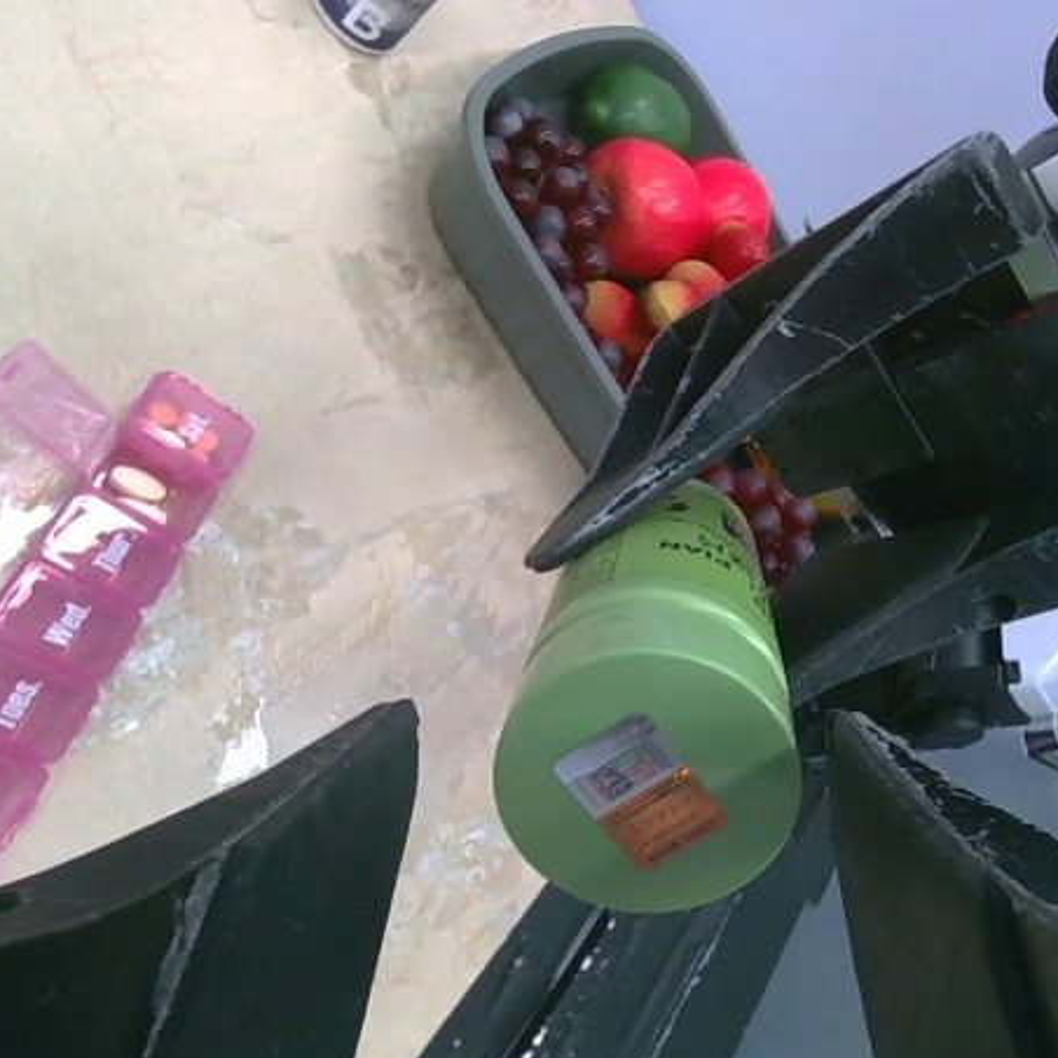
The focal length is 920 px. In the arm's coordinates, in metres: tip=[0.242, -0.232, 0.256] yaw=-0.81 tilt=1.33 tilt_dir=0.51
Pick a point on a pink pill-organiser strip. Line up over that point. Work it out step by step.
Pink pill-organiser strip: pixel (10, 703)
Spot straight below the gripper: (617, 719)
Error right in the picture ≈ -0.046 m
Error up in the picture ≈ 0.033 m
Picture right, in the arm's axes = (cos(yaw), sin(yaw)) = (cos(-0.81), sin(-0.81)) = (0.689, -0.724)
Picture up, in the arm's axes = (-sin(yaw), cos(yaw)) = (0.724, 0.689)
Move = error right × picture right + error up × picture up = -0.046 × (0.689, -0.724) + 0.033 × (0.724, 0.689) = (-0.008, 0.056) m
New position = tip + move = (0.242, -0.232) + (-0.008, 0.056) = (0.234, -0.176) m
Distance to move = √((-0.008)² + 0.056²) = 0.057 m
Lined up before the move (within 0.02 m)? 0.057 ≥ 0.02, so no
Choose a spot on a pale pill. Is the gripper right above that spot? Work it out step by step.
Pale pill: pixel (129, 481)
Spot straight below the gripper: (617, 719)
Error right in the picture ≈ -0.026 m
Error up in the picture ≈ 0.121 m
Picture right, in the arm's axes = (cos(yaw), sin(yaw)) = (cos(-0.81), sin(-0.81)) = (0.689, -0.724)
Picture up, in the arm's axes = (-sin(yaw), cos(yaw)) = (0.724, 0.689)
Move = error right × picture right + error up × picture up = -0.026 × (0.689, -0.724) + 0.121 × (0.724, 0.689) = (0.070, 0.102) m
New position = tip + move = (0.242, -0.232) + (0.070, 0.102) = (0.312, -0.130) m
Distance to move = √(0.070² + 0.102²) = 0.124 m
Lined up (within 0.02 m)? 0.124 ≥ 0.02, so no
